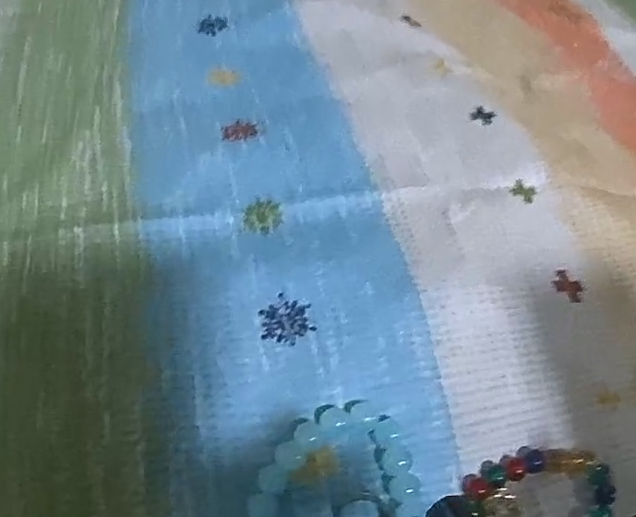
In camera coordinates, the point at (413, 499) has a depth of 19.6 centimeters.
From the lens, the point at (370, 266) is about 25.4 centimeters away.
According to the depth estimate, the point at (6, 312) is 21.2 centimeters from the camera.
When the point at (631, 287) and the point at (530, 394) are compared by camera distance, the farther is the point at (631, 287).
